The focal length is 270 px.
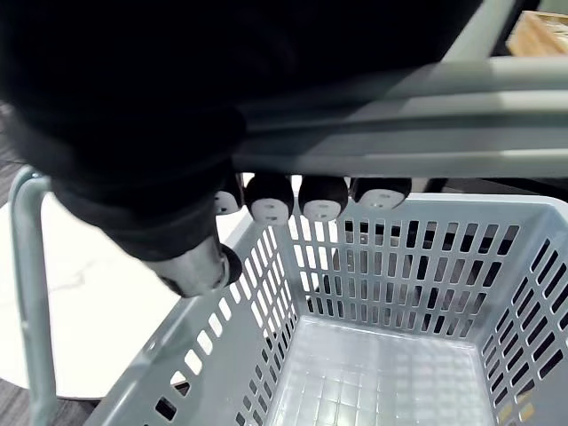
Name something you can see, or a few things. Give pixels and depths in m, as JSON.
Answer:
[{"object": "bare basket floor", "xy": [373, 372], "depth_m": 0.306}, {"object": "basket handle", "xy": [399, 123], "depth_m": 0.064}]

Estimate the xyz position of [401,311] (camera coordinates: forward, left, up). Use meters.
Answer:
(0.317, -0.147, -0.103)

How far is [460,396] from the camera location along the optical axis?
276 mm

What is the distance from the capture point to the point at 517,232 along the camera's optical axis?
0.772 feet

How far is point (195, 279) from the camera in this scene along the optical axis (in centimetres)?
8.7

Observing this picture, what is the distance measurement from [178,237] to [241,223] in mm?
184

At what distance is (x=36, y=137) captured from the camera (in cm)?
4.8

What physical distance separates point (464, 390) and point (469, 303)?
9.1 centimetres

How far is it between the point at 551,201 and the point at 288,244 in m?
0.23

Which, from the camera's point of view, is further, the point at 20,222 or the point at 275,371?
the point at 275,371

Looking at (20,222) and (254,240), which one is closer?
(20,222)

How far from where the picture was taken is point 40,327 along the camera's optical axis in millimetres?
119

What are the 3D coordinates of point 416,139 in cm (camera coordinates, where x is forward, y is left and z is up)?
(6.6, -3.5, 2.1)

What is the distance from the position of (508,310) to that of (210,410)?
0.942 feet

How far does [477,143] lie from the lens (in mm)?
64

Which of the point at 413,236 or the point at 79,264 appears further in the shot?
the point at 79,264

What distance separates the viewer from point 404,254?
27.3 cm

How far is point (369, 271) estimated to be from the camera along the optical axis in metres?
0.29
